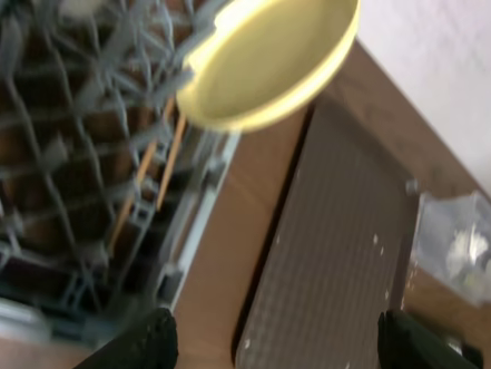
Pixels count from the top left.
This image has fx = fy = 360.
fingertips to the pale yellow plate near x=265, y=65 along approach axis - 27 centimetres
